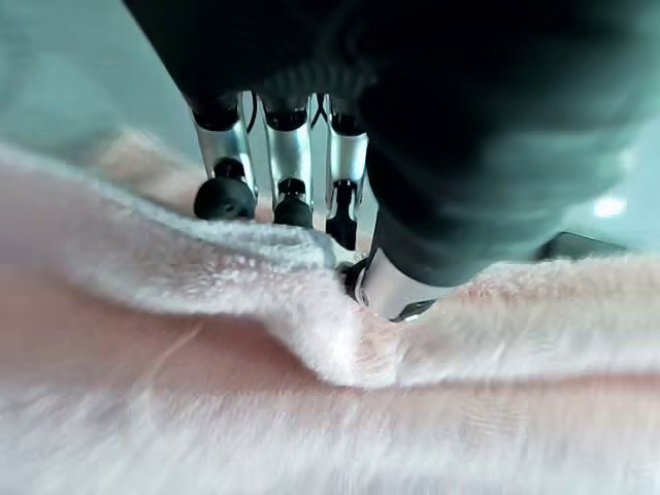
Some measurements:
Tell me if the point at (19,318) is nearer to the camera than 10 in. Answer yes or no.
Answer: yes
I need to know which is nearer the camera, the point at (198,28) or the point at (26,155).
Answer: the point at (198,28)
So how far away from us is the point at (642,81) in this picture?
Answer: approx. 1.6 in
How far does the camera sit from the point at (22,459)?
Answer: approx. 5.2 in
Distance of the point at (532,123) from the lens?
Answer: approx. 1.8 in
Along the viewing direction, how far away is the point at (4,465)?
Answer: approx. 5.2 in
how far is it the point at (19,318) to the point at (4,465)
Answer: approx. 2.4 in
